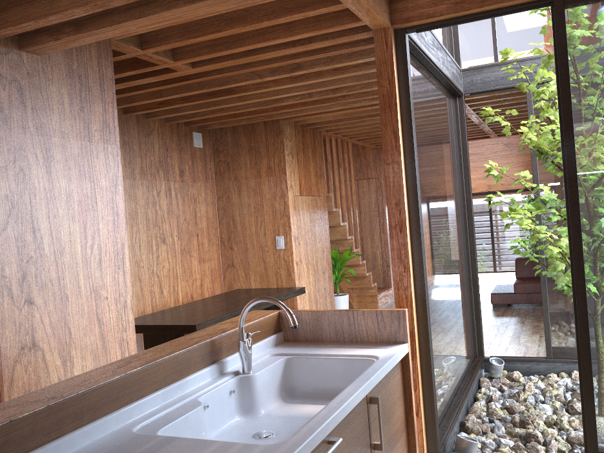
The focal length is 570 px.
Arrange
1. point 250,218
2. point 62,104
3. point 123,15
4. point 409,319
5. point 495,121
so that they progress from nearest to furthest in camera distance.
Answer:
1. point 123,15
2. point 62,104
3. point 409,319
4. point 250,218
5. point 495,121

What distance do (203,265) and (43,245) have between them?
128 inches

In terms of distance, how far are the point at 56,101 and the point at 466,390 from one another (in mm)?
3197

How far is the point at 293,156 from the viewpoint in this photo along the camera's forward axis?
5.74 m

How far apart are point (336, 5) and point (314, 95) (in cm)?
201

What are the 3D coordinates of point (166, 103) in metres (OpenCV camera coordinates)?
(-1.07, -0.97, 4.57)

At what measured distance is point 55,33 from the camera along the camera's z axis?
2.28 metres

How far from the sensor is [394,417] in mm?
2104

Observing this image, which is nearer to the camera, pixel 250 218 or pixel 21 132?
pixel 21 132

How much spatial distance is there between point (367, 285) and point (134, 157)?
3.99m

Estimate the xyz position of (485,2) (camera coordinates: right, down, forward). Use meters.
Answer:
(0.91, -1.10, 2.80)

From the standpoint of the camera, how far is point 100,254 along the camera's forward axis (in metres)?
2.69

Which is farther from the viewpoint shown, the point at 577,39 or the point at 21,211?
the point at 577,39

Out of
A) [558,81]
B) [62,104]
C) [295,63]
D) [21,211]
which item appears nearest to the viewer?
[21,211]

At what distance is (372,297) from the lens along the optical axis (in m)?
7.97

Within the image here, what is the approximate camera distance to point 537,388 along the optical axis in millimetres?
4375

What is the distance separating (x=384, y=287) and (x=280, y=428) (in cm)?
695

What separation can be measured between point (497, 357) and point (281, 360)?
312cm

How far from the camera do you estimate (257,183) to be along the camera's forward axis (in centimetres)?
572

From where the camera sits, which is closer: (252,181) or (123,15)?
(123,15)

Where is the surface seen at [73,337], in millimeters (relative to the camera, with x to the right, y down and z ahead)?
(-991, 483, 2522)

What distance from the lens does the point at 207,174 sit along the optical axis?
5800 mm

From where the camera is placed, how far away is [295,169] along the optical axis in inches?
227
